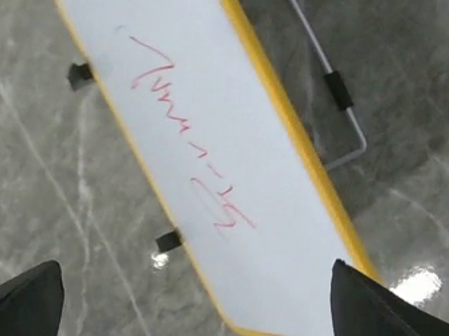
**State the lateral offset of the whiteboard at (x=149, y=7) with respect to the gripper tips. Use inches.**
Left by 1.1 in

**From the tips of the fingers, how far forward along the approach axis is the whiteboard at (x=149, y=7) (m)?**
0.177 m

